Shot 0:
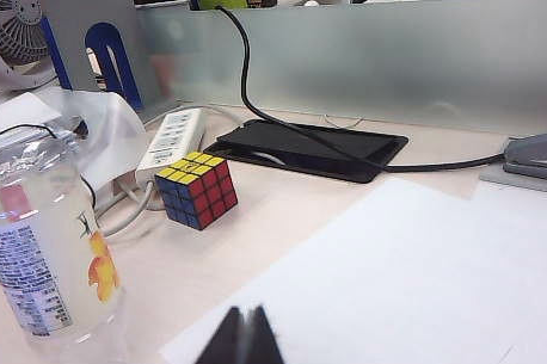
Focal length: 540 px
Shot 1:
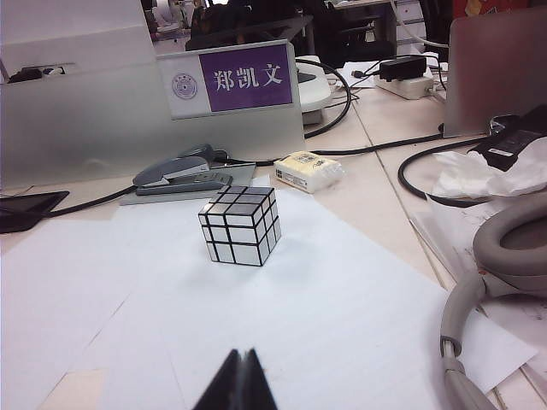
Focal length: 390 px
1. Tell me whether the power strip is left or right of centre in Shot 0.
left
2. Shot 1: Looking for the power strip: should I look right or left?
right
